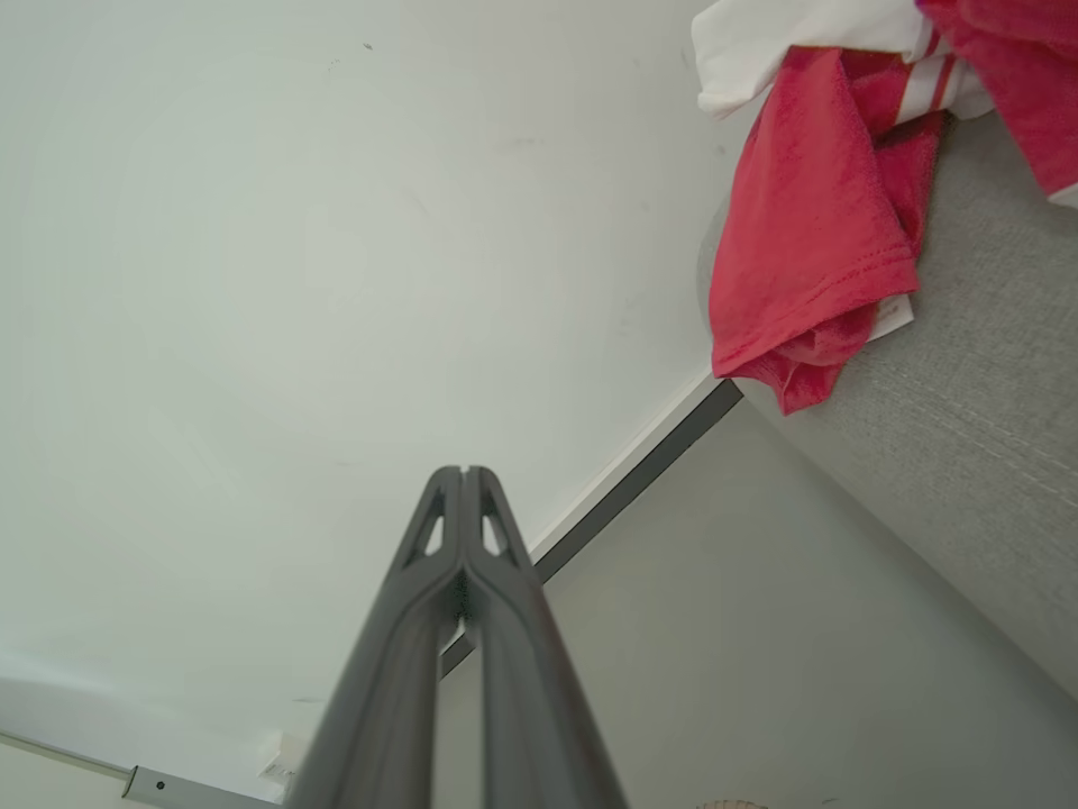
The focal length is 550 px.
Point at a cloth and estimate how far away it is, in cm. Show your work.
Position in the image: (818, 248)
Opposite edges: (788, 413), (860, 52)
Size in the image = sqrt((860 - 788)^2 + (413 - 52)^2) = 368 px
True size ≈ 15.6 cm
Distance = focal length * true size / size in the image = 550 * 15.6 / 368 = 23.3 cm
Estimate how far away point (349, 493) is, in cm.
74.4
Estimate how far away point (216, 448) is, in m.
0.695
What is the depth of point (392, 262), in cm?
59.5
